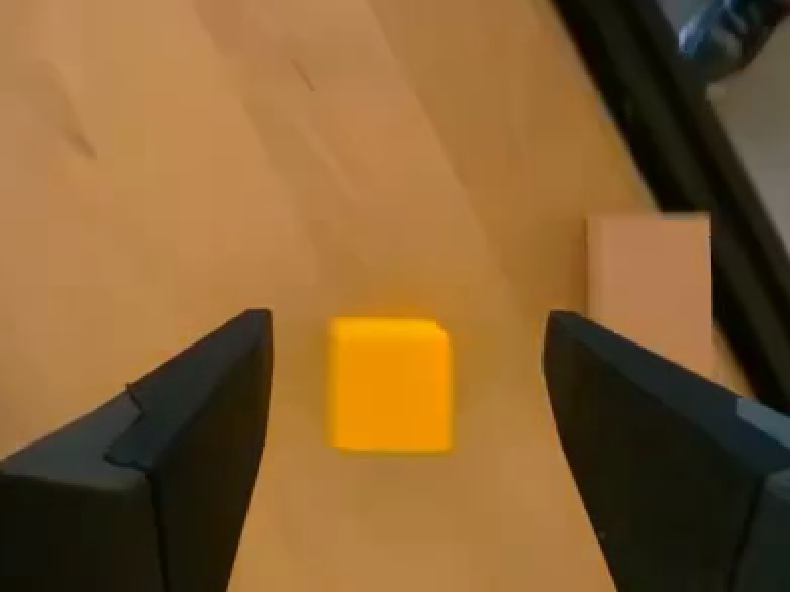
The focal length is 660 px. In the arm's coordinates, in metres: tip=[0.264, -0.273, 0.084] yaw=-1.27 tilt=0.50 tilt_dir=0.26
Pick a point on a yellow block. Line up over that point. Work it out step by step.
Yellow block: at (395, 382)
Going straight down, the gripper lands at: (376, 343)
Offset right in the picture: about 0.006 m
Offset up in the picture: about -0.011 m
Picture right, in the arm's axes = (cos(yaw), sin(yaw)) = (cos(-1.27), sin(-1.27)) = (0.296, -0.955)
Picture up, in the arm's axes = (-sin(yaw), cos(yaw)) = (0.955, 0.296)
Move = offset right * picture right + offset up * picture up = 0.006 * (0.296, -0.955) + (-0.011) * (0.955, 0.296) = (-0.009, -0.009) m
Target = tip + move = (0.264, -0.273) + (-0.009, -0.009) = (0.255, -0.282) m
Length of the move = sqrt((-0.009)^2 + (-0.009)^2) = 0.013 m
Lined up before moving (within 0.02 m)? 0.013 < 0.02, so yes
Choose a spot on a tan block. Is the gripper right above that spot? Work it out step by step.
Tan block: at (651, 279)
Going straight down, the gripper lands at: (376, 343)
Offset right in the picture: about 0.085 m
Offset up in the picture: about 0.019 m
Picture right, in the arm's axes = (cos(yaw), sin(yaw)) = (cos(-1.27), sin(-1.27)) = (0.296, -0.955)
Picture up, in the arm's axes = (-sin(yaw), cos(yaw)) = (0.955, 0.296)
Move = offset right * picture right + offset up * picture up = 0.085 * (0.296, -0.955) + 0.019 * (0.955, 0.296) = (0.043, -0.076) m
Target = tip + move = (0.264, -0.273) + (0.043, -0.076) = (0.307, -0.349) m
Length of the move = sqrt(0.043^2 + (-0.076)^2) = 0.087 m
Lined up (within 0.02 m)? 0.087 >= 0.02, so no
